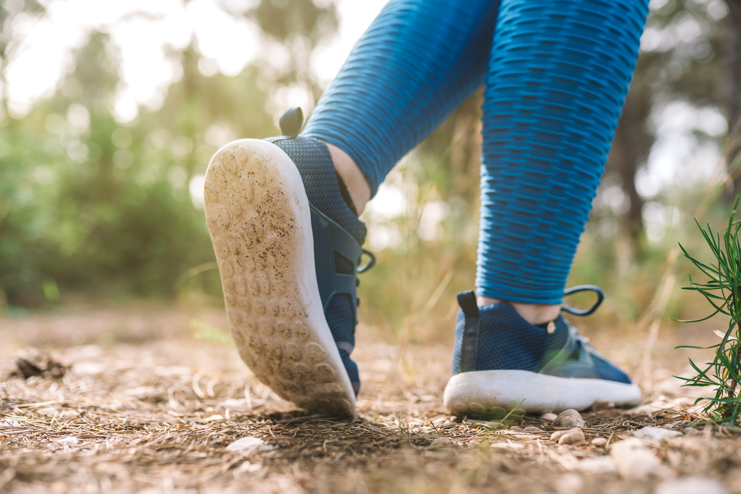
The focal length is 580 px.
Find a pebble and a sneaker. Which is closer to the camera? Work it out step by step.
Pebble: at (636, 460), depth ≈ 37.3 cm
Sneaker: at (288, 264), depth ≈ 52.3 cm
Depths: 37.3 < 52.3
Closer: pebble
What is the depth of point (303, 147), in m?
0.55
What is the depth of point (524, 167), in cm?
56.2
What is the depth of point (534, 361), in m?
0.60
